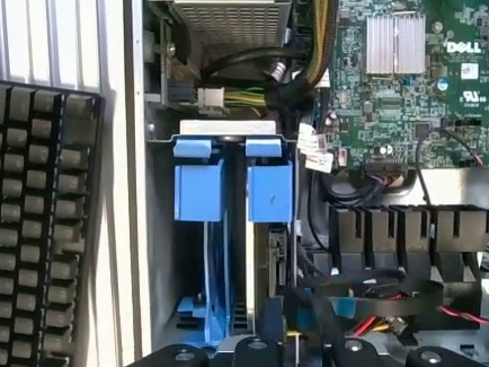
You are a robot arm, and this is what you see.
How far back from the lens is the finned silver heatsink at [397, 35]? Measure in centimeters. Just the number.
32.9
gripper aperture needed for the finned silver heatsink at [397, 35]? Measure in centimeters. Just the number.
4.3
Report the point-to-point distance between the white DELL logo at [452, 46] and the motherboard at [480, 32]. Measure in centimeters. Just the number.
2.4
